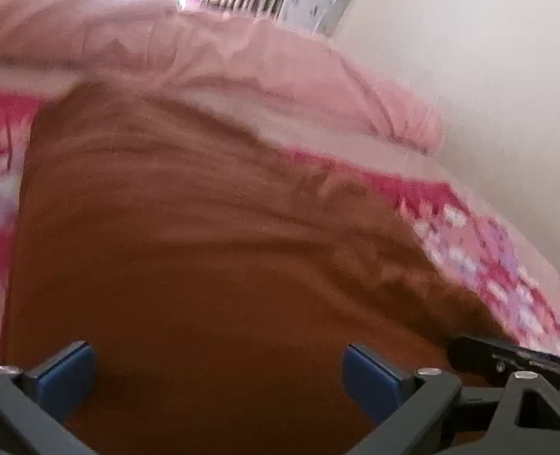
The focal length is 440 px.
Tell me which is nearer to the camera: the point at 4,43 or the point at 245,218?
the point at 245,218

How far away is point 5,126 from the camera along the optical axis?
0.40m

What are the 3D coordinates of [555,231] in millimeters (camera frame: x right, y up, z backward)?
(938, -8, -1296)

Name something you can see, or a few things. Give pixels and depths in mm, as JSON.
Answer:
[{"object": "brown garment", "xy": [215, 237], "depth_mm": 200}, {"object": "white wall", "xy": [510, 31], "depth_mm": 1463}]

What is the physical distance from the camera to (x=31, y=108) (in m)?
0.45

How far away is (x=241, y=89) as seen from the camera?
0.84m

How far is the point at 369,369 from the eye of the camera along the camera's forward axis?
0.12 m

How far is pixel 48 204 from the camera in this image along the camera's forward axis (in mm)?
208

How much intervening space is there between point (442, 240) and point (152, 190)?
48.5 cm

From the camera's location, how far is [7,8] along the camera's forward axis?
20.78 inches

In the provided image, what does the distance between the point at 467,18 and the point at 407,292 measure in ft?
6.06

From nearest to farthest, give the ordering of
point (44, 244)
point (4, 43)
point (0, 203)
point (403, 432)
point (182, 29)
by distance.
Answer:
point (403, 432) → point (44, 244) → point (0, 203) → point (4, 43) → point (182, 29)

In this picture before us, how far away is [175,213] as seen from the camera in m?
0.20

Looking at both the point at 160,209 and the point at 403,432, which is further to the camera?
the point at 160,209

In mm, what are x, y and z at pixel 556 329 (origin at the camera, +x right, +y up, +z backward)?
(442, -155, -590)

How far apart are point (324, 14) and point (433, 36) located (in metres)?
0.76

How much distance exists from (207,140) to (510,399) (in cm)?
23.9

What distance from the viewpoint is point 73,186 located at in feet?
0.70
